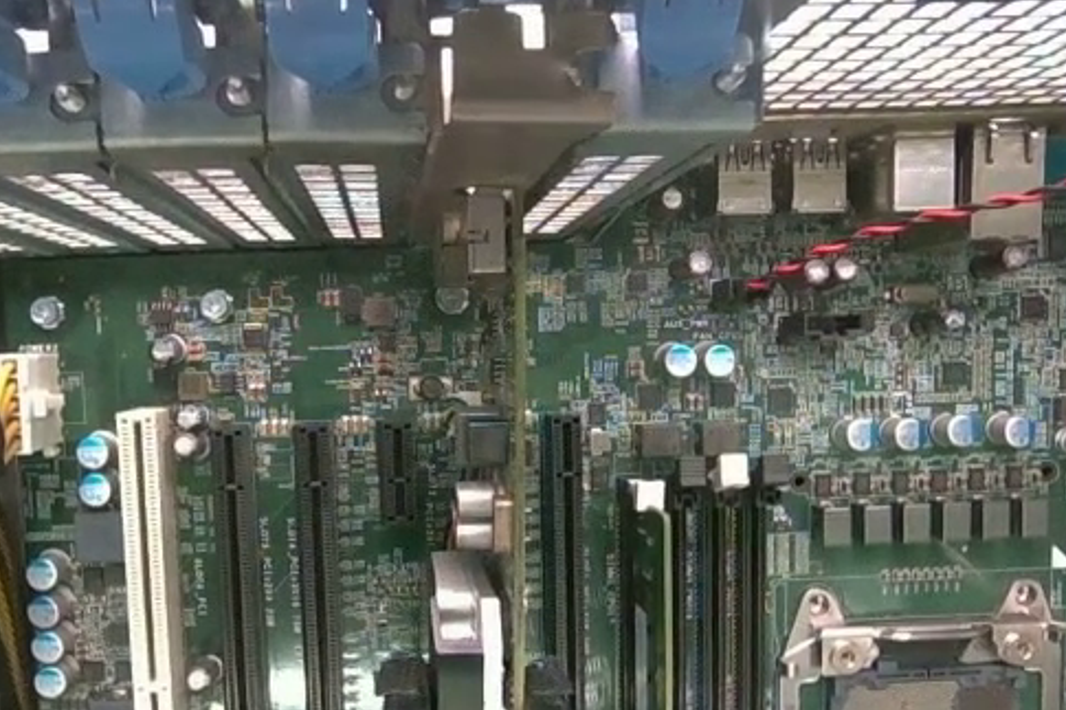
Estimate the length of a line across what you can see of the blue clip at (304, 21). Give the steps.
Real size ~ 1.2 cm
Edges: (266, 24), (373, 17)
Size in pixels = sqrt((373 - 266)**2 + (24 - 17)**2) = 107 px
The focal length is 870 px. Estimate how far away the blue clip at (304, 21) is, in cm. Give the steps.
Distance = focal length * real size / size in pixels = 870 * 1.2 / 107 = 9.8 cm
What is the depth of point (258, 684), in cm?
21.9
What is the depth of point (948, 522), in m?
0.218
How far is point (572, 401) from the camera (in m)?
0.219
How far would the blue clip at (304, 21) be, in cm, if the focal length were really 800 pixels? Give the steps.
Distance = focal length * real size / size in pixels = 800 * 1.2 / 107 = 9.0 cm
